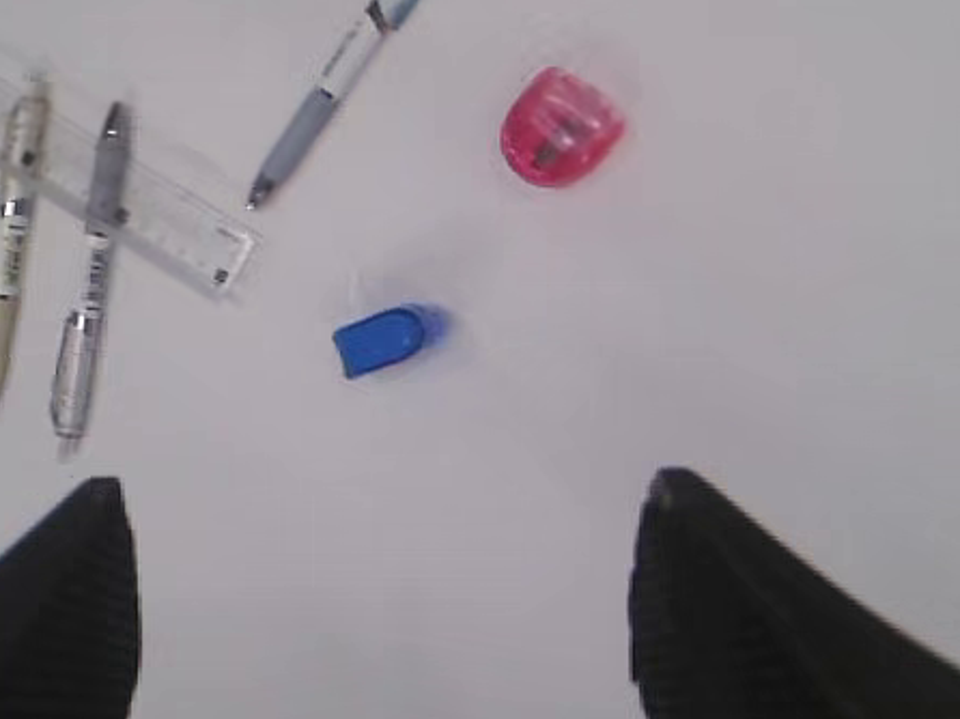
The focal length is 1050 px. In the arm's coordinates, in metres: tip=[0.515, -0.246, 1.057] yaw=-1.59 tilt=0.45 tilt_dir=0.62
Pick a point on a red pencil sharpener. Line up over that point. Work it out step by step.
Red pencil sharpener: pixel (562, 128)
Going straight down, the gripper lands at: (574, 299)
Gap right in the picture ≈ -0.004 m
Gap up in the picture ≈ 0.063 m
Picture right, in the arm's axes = (cos(yaw), sin(yaw)) = (cos(-1.59), sin(-1.59)) = (-0.019, -1.000)
Picture up, in the arm's axes = (-sin(yaw), cos(yaw)) = (1.000, -0.019)
Move = gap right * picture right + gap up * picture up = -0.004 * (-0.019, -1.000) + 0.063 * (1.000, -0.019) = (0.063, 0.003) m
New position = tip + move = (0.515, -0.246) + (0.063, 0.003) = (0.578, -0.243) m
Length of the move = sqrt(0.063^2 + 0.003^2) = 0.063 m
Already lined up (within 0.02 m)? 0.063 >= 0.02, so no
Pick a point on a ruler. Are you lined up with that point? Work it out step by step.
Ruler: pixel (175, 227)
Going straight down, the gripper lands at: (574, 299)
Gap right in the picture ≈ -0.163 m
Gap up in the picture ≈ 0.028 m
Picture right, in the arm's axes = (cos(yaw), sin(yaw)) = (cos(-1.59), sin(-1.59)) = (-0.019, -1.000)
Picture up, in the arm's axes = (-sin(yaw), cos(yaw)) = (1.000, -0.019)
Move = gap right * picture right + gap up * picture up = -0.163 * (-0.019, -1.000) + 0.028 * (1.000, -0.019) = (0.031, 0.162) m
New position = tip + move = (0.515, -0.246) + (0.031, 0.162) = (0.546, -0.084) m
Length of the move = sqrt(0.031^2 + 0.162^2) = 0.165 m
Lined up (within 0.02 m)? 0.165 >= 0.02, so no
